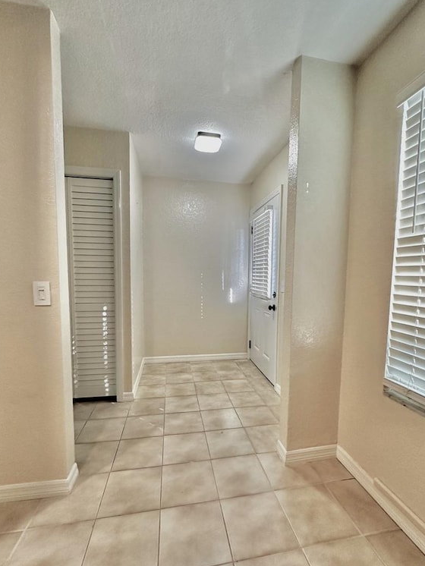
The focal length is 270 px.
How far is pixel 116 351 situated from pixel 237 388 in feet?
4.31

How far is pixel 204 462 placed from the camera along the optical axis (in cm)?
172

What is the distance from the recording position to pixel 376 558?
1.10 meters

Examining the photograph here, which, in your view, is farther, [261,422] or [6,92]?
[261,422]

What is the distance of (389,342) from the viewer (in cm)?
136

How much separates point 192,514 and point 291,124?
232 cm

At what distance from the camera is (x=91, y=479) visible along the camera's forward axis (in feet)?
5.23

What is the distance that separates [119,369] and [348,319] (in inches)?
81.3

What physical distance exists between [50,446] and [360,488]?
1.80 meters

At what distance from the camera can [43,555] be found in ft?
3.71

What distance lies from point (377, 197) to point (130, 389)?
256cm

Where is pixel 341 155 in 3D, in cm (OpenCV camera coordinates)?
(81, -79, 169)

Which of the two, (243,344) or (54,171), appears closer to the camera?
(54,171)

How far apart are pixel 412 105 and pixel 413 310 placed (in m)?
0.98

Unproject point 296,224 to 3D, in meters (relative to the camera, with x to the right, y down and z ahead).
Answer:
(0.52, -0.35, 1.65)

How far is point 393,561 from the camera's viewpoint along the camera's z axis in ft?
3.56

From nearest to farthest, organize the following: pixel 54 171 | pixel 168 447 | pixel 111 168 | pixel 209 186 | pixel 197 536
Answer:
pixel 197 536 < pixel 54 171 < pixel 168 447 < pixel 111 168 < pixel 209 186

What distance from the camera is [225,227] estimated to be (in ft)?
12.2

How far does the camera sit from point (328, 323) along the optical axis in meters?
1.72

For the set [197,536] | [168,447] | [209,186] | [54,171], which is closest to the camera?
[197,536]

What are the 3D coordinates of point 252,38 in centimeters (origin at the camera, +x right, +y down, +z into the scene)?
(22, -131, 151)

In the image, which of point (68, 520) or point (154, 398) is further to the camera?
point (154, 398)

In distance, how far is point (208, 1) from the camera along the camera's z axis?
52.2 inches
